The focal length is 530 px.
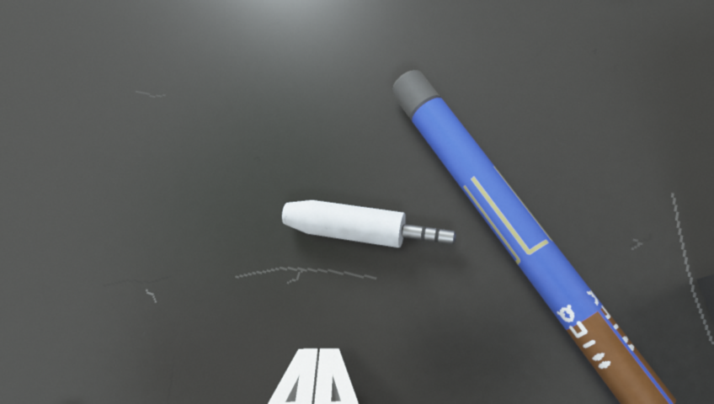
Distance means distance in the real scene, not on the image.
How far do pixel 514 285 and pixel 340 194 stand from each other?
53 millimetres

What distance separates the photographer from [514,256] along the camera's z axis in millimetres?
130

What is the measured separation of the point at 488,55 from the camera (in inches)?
5.99

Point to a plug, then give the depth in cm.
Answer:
[359,224], 13.7 cm

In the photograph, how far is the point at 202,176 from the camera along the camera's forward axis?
161 millimetres

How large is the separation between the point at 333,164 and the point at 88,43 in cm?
10.1

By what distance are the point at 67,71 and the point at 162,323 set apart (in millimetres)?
96

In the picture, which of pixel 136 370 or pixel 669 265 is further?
pixel 136 370

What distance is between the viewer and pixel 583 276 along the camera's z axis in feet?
0.43

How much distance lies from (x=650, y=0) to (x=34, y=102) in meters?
0.20

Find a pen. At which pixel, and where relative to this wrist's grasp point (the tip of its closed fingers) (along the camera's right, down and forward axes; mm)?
[531,247], offset (51, -29, -6)

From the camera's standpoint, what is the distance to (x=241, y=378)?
14.2 cm

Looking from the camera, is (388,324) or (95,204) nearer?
(388,324)

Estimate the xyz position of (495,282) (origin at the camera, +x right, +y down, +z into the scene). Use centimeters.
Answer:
(3.5, 2.1, 13.5)

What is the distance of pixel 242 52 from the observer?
0.17m

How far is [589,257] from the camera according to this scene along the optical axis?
0.13 metres

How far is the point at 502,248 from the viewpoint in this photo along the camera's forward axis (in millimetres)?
137

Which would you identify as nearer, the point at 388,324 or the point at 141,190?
the point at 388,324

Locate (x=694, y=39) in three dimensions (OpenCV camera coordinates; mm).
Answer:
(90, -44, 142)
